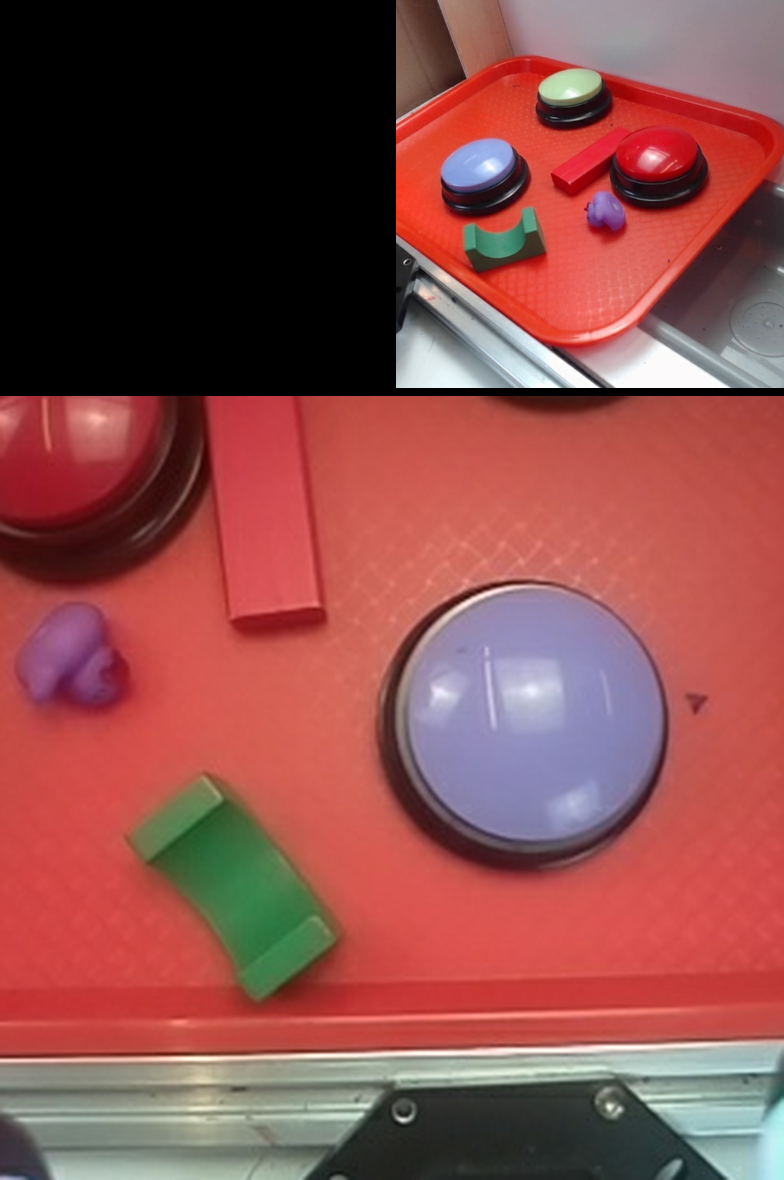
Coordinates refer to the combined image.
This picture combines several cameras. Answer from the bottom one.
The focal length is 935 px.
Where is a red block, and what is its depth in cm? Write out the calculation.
Location: (266, 482)
Edges: (211, 485), (307, 475)
Apparent size = sqrt((307 - 211)^2 + (485 - 475)^2) = 97 px
Actual size: about 3.0 cm
Distance from the camera = focal length * actual size / apparent size = 935 * 3.0 / 97 = 28.9 cm
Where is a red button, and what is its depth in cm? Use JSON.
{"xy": [54, 419], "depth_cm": 26.0}
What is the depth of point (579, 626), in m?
0.275
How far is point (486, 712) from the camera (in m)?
0.273
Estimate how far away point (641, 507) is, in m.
0.297
